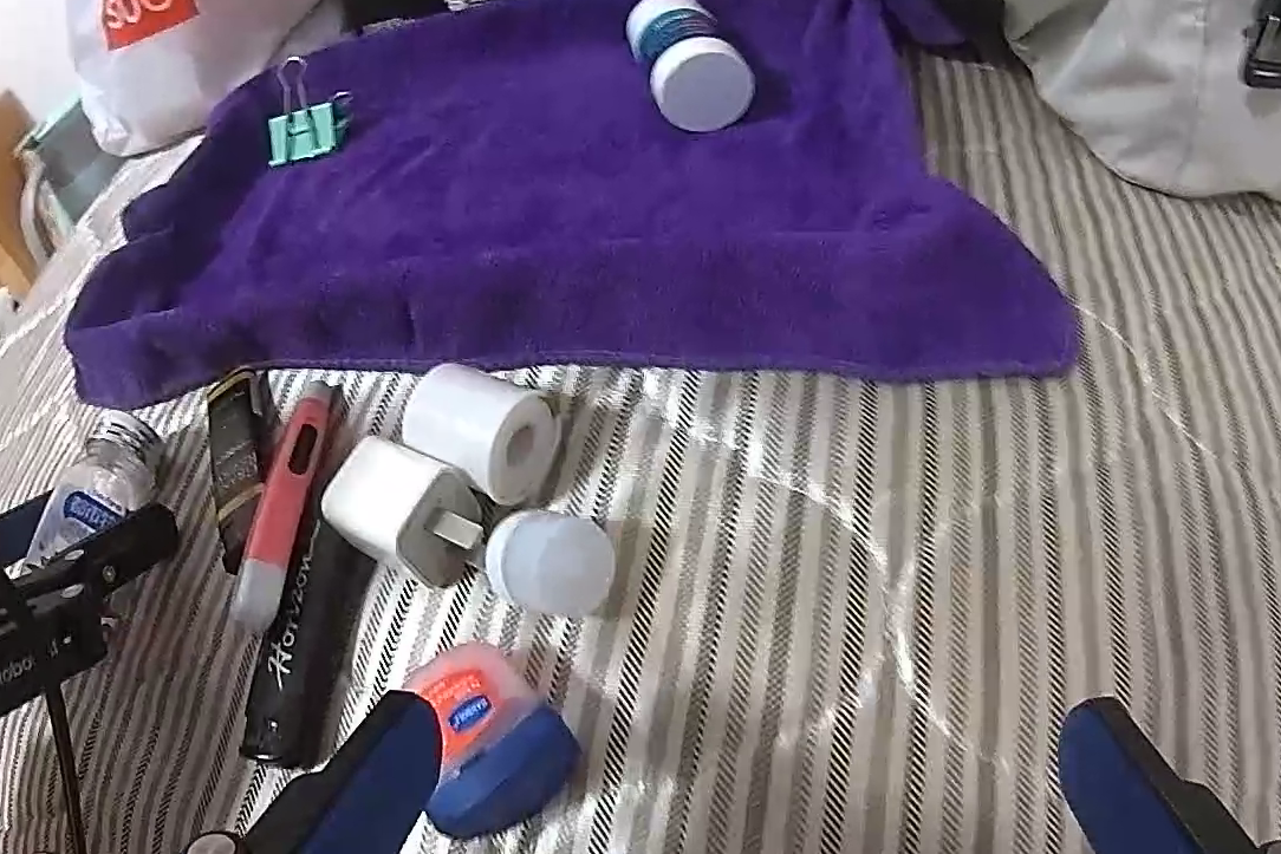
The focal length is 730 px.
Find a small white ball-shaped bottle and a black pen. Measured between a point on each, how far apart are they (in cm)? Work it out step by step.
Small white ball-shaped bottle: at (553, 561), depth ≈ 14.8 cm
Black pen: at (298, 633), depth ≈ 15.4 cm
Difference in the image plane ≈ 7.5 cm
Depth difference = 15.4 − 14.8 = 0.6 cm
Total distance = √(difference in the image plane² + depth difference²) = √(7.5² + 0.6²) = 7.5 cm
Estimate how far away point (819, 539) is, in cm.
17.1
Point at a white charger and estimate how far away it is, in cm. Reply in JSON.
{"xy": [394, 514], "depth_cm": 15.3}
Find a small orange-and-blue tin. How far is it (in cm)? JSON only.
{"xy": [487, 738], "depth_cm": 13.1}
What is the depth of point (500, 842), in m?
0.138
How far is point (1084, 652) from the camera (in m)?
0.151
